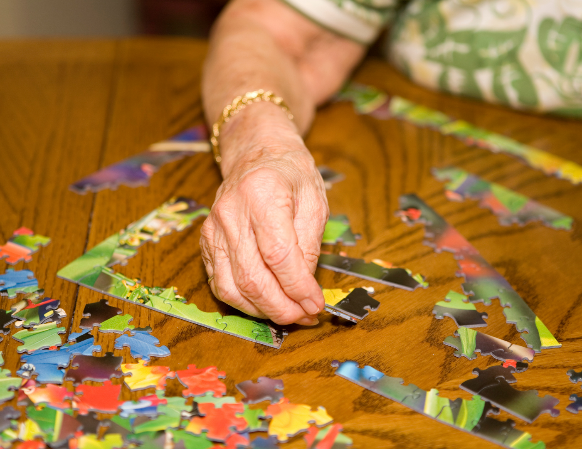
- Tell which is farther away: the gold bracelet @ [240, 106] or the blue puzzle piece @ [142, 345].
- The gold bracelet, I'd say.
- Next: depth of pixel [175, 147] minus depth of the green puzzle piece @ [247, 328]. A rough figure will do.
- 20 cm more distance.
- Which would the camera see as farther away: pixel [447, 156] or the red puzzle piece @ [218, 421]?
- Pixel [447, 156] is the more distant one.
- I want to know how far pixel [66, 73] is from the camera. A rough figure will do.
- Close to 84 cm.
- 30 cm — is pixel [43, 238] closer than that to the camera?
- no
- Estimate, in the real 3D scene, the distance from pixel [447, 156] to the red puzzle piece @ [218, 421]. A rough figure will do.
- Looks like 36 cm.
